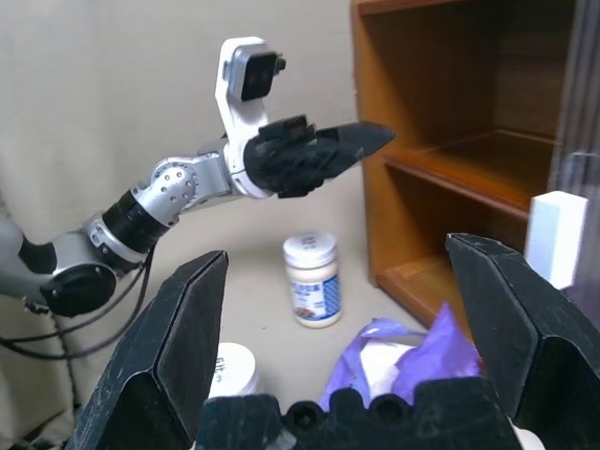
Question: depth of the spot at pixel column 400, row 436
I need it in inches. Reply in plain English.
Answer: The distance between the lens and the spot at pixel column 400, row 436 is 2.2 inches.

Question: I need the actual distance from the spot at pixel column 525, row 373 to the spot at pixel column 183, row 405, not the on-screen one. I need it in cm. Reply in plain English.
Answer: The distance of the spot at pixel column 525, row 373 from the spot at pixel column 183, row 405 is about 5.8 centimetres.

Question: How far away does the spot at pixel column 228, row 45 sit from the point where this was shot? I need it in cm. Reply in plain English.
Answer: The depth of the spot at pixel column 228, row 45 is 30.4 centimetres.

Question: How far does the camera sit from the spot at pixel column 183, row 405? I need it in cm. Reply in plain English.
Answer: The camera sees the spot at pixel column 183, row 405 at a depth of 7.1 centimetres.

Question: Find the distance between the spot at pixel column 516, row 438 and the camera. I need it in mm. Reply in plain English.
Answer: The estimated depth of the spot at pixel column 516, row 438 from the camera is 53 millimetres.

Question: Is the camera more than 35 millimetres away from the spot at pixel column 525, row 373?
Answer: yes

